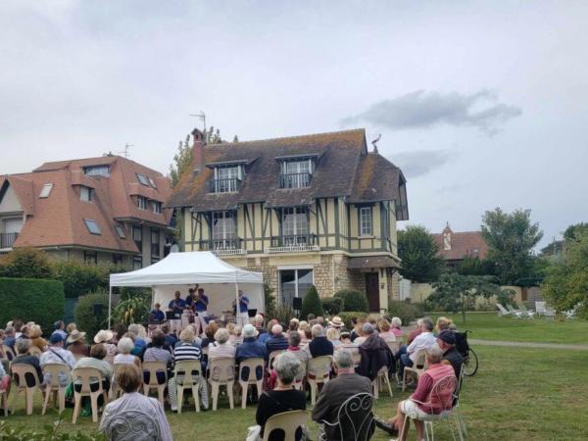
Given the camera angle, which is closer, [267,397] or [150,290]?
[267,397]

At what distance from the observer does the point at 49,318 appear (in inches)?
886

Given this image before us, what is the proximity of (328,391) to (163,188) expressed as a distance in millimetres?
35816

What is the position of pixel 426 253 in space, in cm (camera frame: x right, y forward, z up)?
(874, 4063, -216)

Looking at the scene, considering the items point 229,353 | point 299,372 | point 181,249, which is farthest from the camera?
point 181,249

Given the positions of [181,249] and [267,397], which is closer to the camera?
[267,397]

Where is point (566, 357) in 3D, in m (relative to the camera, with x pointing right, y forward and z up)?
(6.02, 13.54, -3.02)

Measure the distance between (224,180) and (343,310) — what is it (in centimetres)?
872

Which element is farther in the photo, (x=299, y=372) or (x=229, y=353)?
(x=229, y=353)

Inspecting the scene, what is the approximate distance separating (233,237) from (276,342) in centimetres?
1905

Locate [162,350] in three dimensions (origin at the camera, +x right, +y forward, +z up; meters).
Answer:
(-1.91, 9.08, -1.88)

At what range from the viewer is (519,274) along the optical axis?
141 feet

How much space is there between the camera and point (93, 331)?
21261 millimetres

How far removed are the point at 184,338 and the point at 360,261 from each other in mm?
19325

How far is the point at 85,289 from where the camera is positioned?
2642cm

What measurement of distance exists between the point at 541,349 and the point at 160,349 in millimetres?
10318

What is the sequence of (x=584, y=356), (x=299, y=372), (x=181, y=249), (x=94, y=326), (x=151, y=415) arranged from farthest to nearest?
(x=181, y=249), (x=94, y=326), (x=584, y=356), (x=299, y=372), (x=151, y=415)

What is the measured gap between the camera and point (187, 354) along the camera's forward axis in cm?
896

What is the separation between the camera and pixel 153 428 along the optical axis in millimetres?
4600

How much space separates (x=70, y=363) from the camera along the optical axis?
359 inches

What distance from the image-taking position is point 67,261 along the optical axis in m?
27.3

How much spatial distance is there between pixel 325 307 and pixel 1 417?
1601 centimetres

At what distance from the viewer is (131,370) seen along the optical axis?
464 centimetres
